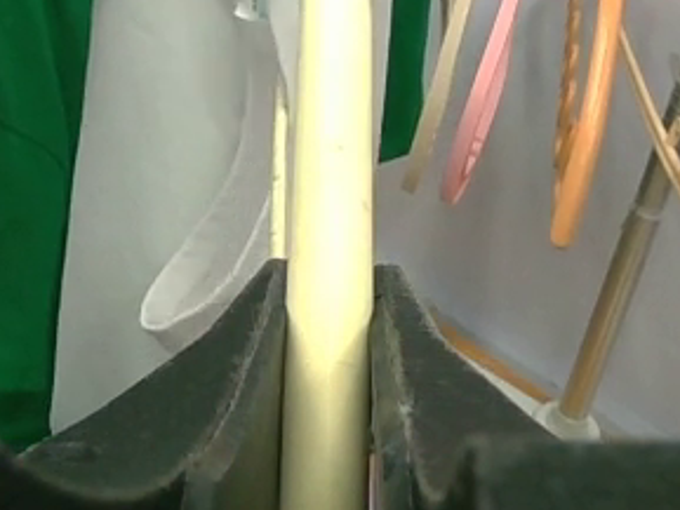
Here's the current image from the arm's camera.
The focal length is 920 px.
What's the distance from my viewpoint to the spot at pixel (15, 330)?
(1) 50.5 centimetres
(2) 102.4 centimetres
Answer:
(1)
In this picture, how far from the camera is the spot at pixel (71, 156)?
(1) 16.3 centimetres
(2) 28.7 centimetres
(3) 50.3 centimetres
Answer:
(3)
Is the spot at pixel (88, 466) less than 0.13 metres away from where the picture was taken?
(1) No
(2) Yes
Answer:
(2)
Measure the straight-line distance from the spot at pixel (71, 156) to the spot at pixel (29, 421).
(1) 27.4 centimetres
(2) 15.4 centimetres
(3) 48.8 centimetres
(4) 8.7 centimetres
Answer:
(2)
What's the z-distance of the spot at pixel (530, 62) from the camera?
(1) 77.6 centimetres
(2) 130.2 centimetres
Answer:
(1)
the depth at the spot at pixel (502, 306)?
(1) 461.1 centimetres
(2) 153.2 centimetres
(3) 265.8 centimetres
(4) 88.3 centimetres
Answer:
(4)
